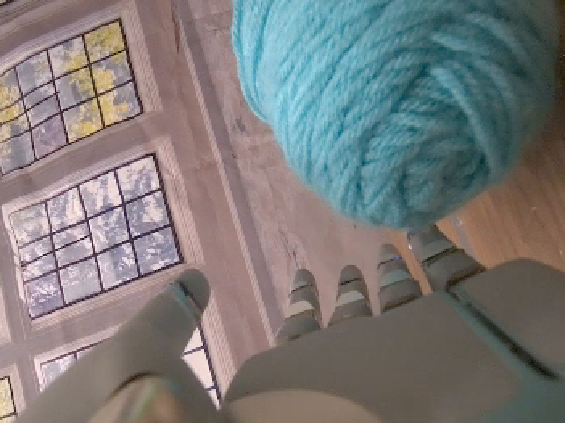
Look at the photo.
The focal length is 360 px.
When the surface at <197, 238> and the surface at <300, 124> are compared by distance to the camera, the closer is the surface at <300, 124>.
From the look of it, the surface at <556, 230> is sixteen centimetres from the camera.
The surface at <398, 95> is at a depth of eleven centimetres.
The distance between the lens and the surface at <296, 36> is twelve centimetres.
